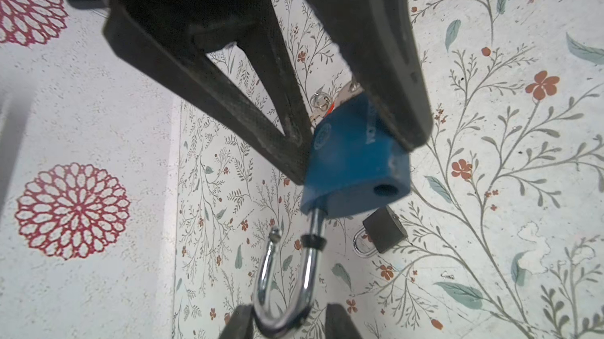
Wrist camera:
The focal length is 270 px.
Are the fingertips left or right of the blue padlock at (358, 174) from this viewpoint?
Left.
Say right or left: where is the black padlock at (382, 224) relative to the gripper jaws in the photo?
Right.
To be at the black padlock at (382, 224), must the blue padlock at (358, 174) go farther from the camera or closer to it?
Farther.
